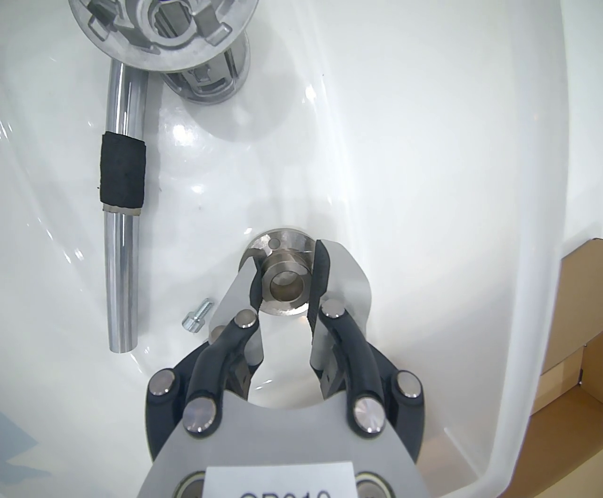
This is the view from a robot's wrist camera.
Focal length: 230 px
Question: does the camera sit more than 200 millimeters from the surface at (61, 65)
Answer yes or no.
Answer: no

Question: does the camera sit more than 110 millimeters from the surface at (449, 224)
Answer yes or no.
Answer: yes

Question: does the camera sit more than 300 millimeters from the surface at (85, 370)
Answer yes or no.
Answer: no

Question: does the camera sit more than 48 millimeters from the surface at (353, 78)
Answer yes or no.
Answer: yes

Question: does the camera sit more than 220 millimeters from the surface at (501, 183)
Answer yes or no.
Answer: no

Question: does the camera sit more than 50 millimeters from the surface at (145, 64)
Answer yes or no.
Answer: yes

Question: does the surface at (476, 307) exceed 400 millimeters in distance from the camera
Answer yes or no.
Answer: no

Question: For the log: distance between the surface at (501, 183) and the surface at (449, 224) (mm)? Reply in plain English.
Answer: Best guess: 46 millimeters.

